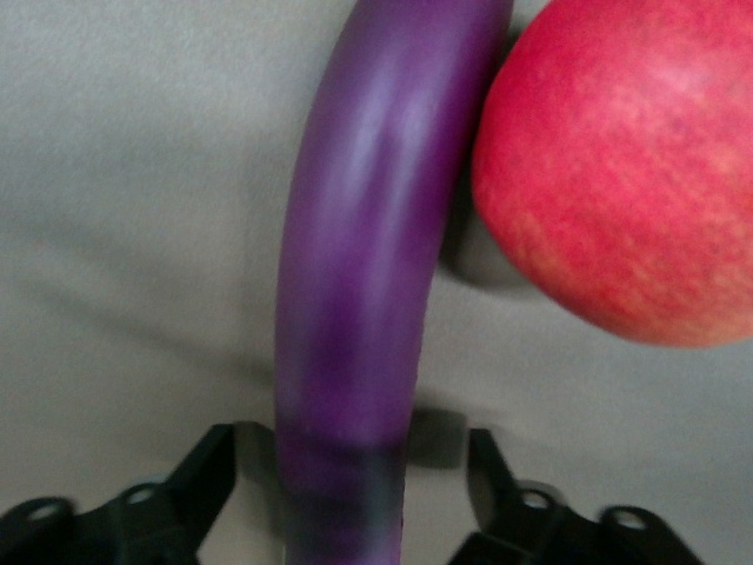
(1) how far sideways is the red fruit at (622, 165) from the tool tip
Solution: right by 5 centimeters
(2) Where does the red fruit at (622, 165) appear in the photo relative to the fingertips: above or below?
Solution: above
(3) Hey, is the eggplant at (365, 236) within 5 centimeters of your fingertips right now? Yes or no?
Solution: no
